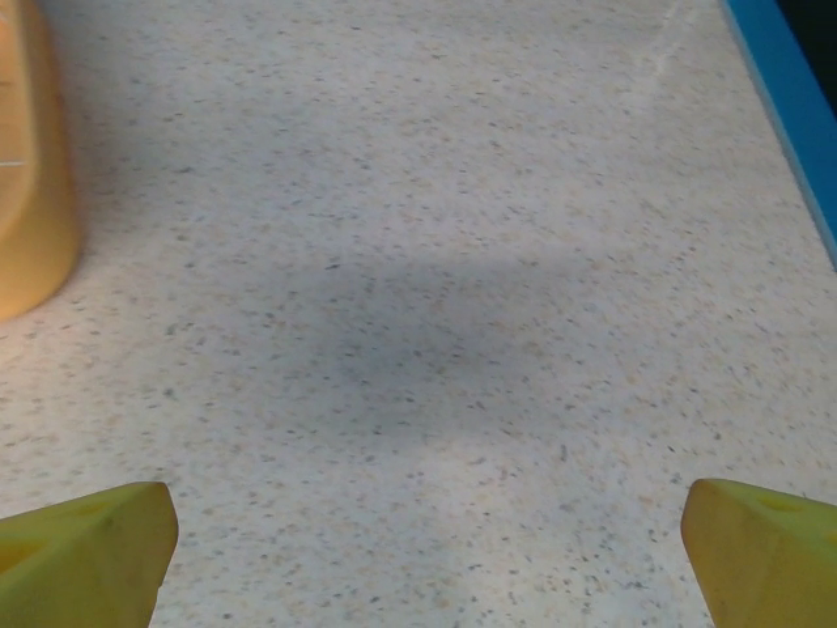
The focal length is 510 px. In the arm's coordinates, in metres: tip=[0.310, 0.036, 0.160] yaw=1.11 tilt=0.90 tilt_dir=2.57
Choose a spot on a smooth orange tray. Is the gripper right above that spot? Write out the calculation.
Smooth orange tray: pixel (39, 219)
Spot straight below the gripper: (382, 538)
Gap right in the image ~ -0.148 m
Gap up in the image ~ 0.118 m
Image right, in the arm's axes = (cos(yaw), sin(yaw)) = (cos(1.11), sin(1.11)) = (0.445, 0.896)
Image up, in the arm's axes = (-sin(yaw), cos(yaw)) = (-0.896, 0.445)
Move = gap right * image right + gap up * image up = -0.148 * (0.445, 0.896) + 0.118 * (-0.896, 0.445) = (-0.172, -0.080) m
Goal = tip + move = (0.310, 0.036) + (-0.172, -0.080) = (0.138, -0.044) m
Distance to move = sqrt((-0.172)**2 + (-0.080)**2) = 0.190 m
Lined up (within 0.02 m)? 0.190 >= 0.02, so no
